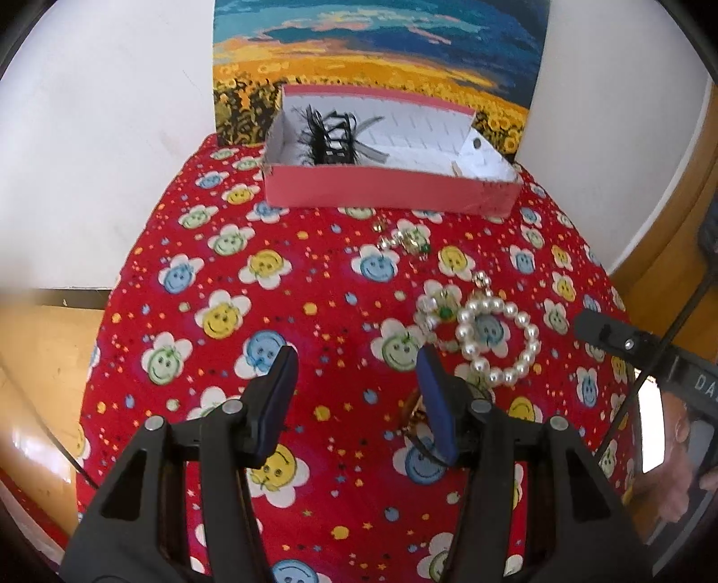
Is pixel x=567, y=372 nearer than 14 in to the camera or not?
yes
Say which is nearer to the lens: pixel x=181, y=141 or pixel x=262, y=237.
pixel x=262, y=237
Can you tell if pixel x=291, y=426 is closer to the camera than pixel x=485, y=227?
yes
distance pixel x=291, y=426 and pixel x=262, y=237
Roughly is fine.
6 in
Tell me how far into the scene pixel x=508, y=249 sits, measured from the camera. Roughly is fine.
10 in
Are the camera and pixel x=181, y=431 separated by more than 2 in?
yes
